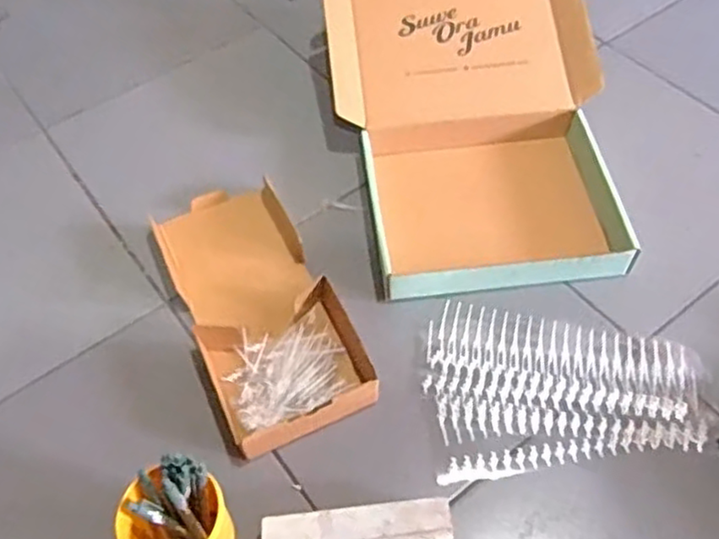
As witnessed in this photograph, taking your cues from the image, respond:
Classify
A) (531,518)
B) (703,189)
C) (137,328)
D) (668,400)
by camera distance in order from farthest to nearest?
1. (703,189)
2. (137,328)
3. (668,400)
4. (531,518)

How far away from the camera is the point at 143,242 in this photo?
88.0 cm

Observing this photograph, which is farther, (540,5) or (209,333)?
(540,5)

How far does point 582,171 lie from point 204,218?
500 mm

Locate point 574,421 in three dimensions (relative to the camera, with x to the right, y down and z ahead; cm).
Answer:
(23.1, 16.4, 72.8)

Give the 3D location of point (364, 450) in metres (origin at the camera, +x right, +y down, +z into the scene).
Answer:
(0.005, 0.194, 0.726)

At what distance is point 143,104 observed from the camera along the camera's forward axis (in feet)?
3.364

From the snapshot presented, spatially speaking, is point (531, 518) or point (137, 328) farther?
point (137, 328)

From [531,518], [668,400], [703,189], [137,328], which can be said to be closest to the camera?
[531,518]

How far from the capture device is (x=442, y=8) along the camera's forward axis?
37.86 inches

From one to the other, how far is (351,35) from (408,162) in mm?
200

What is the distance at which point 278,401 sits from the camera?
75.2 centimetres

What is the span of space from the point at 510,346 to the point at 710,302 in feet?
0.820

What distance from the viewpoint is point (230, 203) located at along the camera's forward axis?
0.906m

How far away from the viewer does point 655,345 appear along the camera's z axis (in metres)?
0.776

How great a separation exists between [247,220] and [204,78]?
298mm

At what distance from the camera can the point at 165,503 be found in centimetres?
58.9

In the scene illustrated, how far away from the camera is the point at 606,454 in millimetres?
706

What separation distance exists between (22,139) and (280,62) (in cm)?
39.9

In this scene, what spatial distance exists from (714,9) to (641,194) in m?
0.441

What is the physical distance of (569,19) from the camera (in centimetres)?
93.9

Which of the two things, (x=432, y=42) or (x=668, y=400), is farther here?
(x=432, y=42)

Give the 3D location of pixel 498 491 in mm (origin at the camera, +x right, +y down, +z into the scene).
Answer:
(142, 226, 689)
